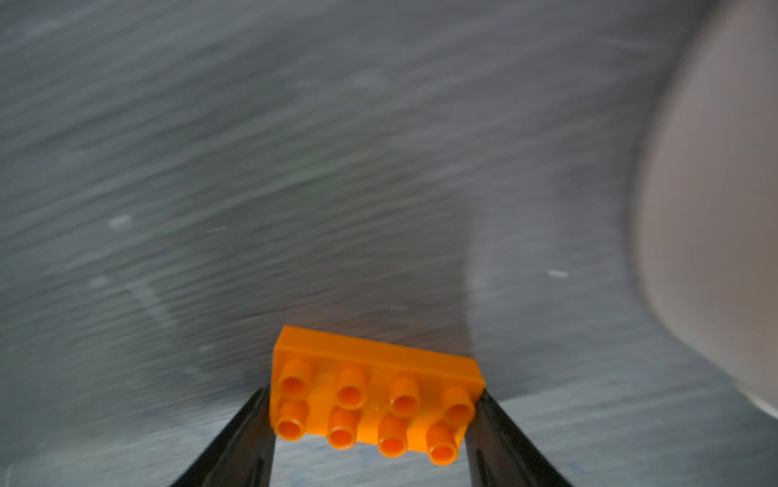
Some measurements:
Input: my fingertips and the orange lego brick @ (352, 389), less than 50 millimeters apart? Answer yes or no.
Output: yes
